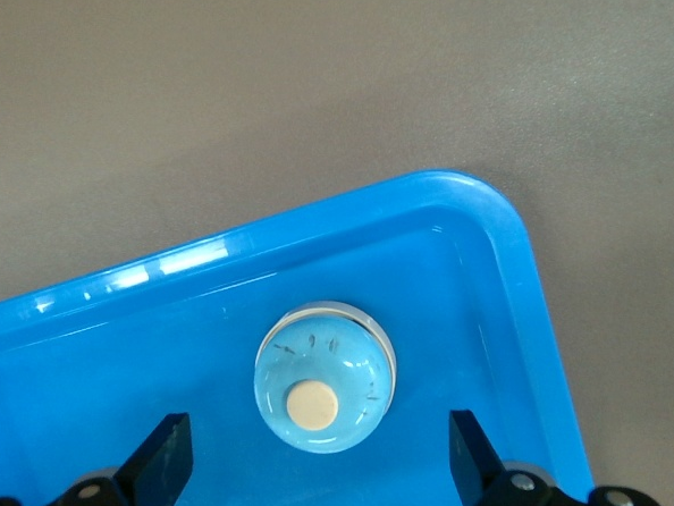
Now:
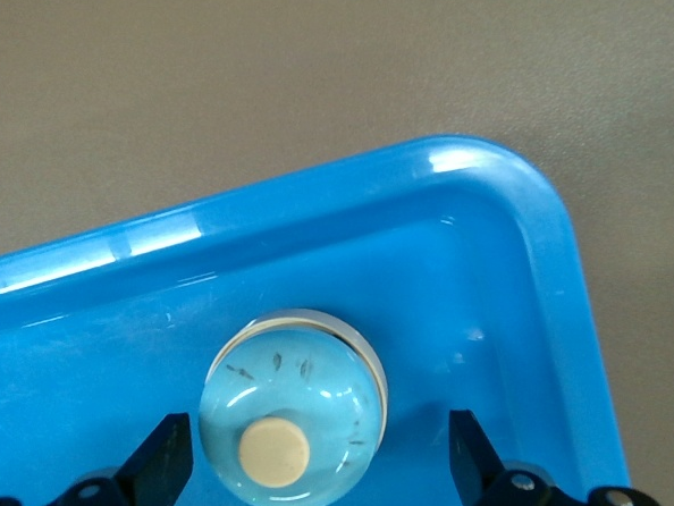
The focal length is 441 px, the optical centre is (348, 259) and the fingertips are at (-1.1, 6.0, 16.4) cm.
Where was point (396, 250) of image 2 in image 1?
[398, 254]
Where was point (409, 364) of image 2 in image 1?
[411, 340]
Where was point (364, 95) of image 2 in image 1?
[370, 133]
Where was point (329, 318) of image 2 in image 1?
[349, 307]
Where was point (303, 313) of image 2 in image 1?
[329, 304]
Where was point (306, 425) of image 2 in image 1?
[335, 385]
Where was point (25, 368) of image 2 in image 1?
[108, 352]
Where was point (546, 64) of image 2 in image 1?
[512, 103]
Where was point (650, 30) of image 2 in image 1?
[593, 74]
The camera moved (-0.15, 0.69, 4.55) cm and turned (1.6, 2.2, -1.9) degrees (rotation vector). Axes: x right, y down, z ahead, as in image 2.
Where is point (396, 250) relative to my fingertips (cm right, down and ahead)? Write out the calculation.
Same point in image 1: (398, 254)
Lens distortion: small
Without the rotation = (398, 254) rotated by (-1.6, -2.2, 1.9) degrees = (381, 268)
Parallax in y = 268 - 250 = 18 px
Pixels from centre = 268 - 259 = 9 px
Depth = (focal length * move down - pixels from centre * move ahead) / parallax = (441 * 0.69 - 9 * 4.55) / 18 = (304.29 - 40.95) / 18 = 263.34 / 18 = 14.6 cm
Right of the camera = (x - centre x) * depth / focal length = (396 - 348) * 14.6 / 441 = 1.6 cm
Down from the camera = (y - centre y) * depth / focal length = (250 - 259) * 14.6 / 441 = -0.3 cm
Offset = (right, down, depth) - fingertips = (1.6, -0.3, 14.6) - (-1.1, 6.0, 16.4) = (2.7, -6.3, -1.8) cm
Would the fingertips close on that exact spot? no
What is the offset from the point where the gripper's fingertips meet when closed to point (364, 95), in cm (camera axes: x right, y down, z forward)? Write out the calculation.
Same point in image 1: (370, 133)
Lens distortion: small
Without the rotation = (370, 133) rotated by (-1.6, -2.2, 1.9) degrees = (357, 147)
Parallax in y = 147 - 95 = 52 px
Pixels from centre = 147 - 259 = -112 px
Depth = (focal length * move down - pixels from centre * move ahead) / parallax = (441 * 0.69 - (-112) * 4.55) / 52 = (304.29 - (-509.6)) / 52 = 813.89 / 52 = 15.7 cm
Right of the camera = (x - centre x) * depth / focal length = (364 - 348) * 15.7 / 441 = 0.6 cm
Down from the camera = (y - centre y) * depth / focal length = (95 - 259) * 15.7 / 441 = -5.8 cm
Offset = (right, down, depth) - fingertips = (0.6, -5.8, 15.7) - (-1.1, 6.0, 16.4) = (1.7, -11.8, -0.7) cm
Would the fingertips close on that exact spot? no
